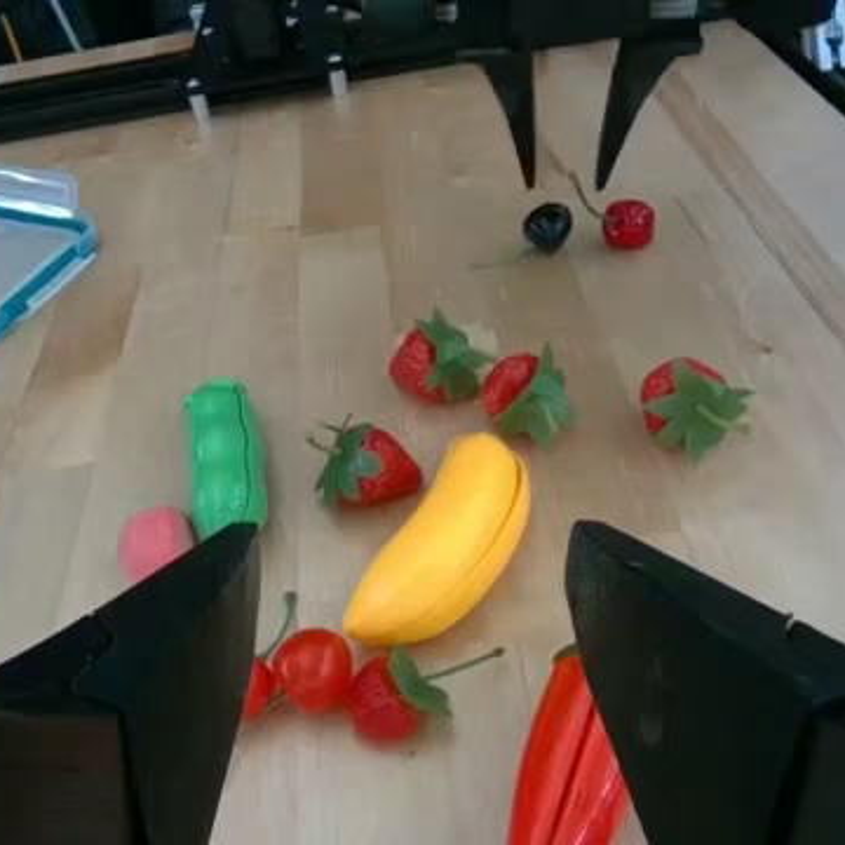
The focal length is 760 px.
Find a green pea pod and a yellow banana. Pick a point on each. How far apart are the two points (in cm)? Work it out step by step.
Green pea pod: pixel (231, 496), depth: about 28.3 cm
Yellow banana: pixel (440, 564), depth: about 24.5 cm
Offset across the image: about 7.5 cm
Depth offset = 28.3 - 24.5 = 3.8 cm
Distance = sqrt(offset across the image^2 + depth offset^2) = sqrt(7.5^2 + 3.8^2) = 8.4 cm
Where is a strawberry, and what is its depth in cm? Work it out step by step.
Position in the image: (695, 407)
Opposite edges: (644, 383), (730, 431)
Apparent span = sqrt((730 - 644)^2 + (431 - 383)^2) = 98 px
Real span: about 3.5 cm
Depth = focal length * real span / apparent span = 760 * 3.5 / 98 = 27.1 cm
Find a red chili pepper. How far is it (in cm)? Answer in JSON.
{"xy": [569, 787], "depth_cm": 19.5}
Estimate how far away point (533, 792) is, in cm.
19.8
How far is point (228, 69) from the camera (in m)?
0.573
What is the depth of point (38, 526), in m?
0.319
